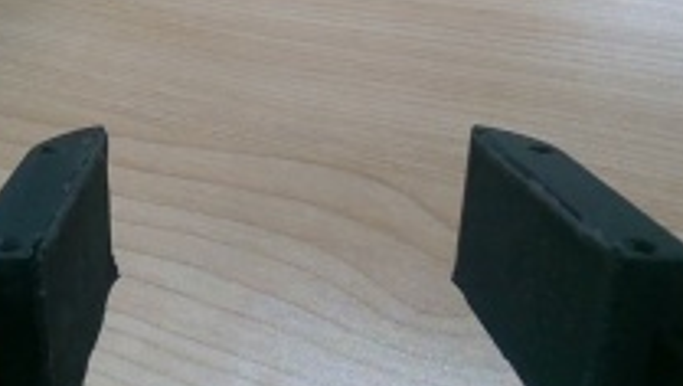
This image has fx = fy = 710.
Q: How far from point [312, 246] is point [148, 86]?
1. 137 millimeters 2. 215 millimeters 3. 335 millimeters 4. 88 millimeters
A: 4.
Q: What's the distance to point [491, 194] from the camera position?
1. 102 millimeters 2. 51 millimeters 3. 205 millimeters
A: 1.
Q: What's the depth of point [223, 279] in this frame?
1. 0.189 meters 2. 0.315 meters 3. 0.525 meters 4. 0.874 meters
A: 1.
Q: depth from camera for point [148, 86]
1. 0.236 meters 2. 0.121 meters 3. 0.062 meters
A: 1.
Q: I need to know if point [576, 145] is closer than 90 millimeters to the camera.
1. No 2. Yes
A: 1.
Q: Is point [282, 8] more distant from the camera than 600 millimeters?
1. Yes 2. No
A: 2.
